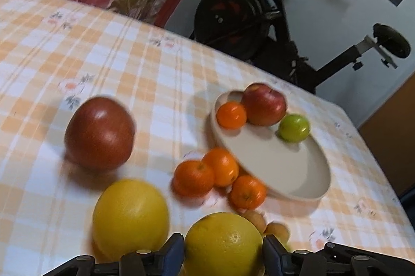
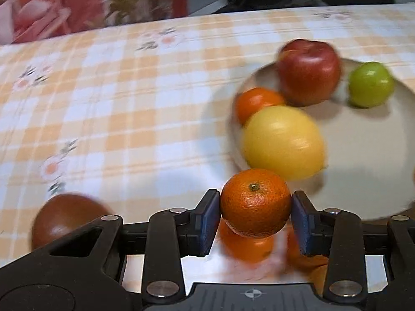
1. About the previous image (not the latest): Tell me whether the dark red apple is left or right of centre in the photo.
left
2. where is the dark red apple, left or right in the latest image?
right
